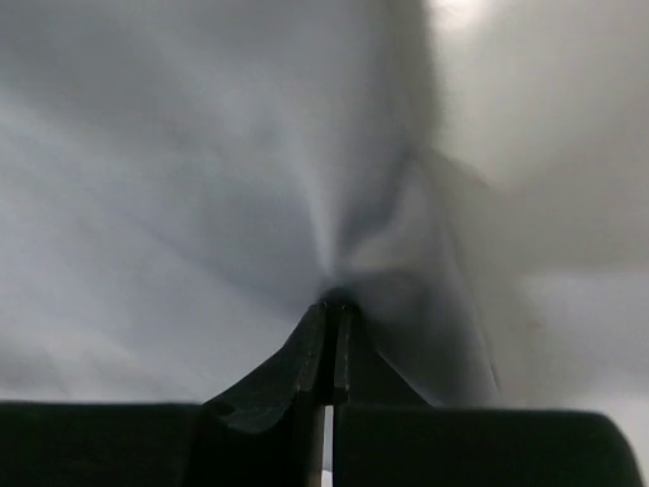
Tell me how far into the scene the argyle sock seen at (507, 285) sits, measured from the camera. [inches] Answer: not in frame
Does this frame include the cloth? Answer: yes
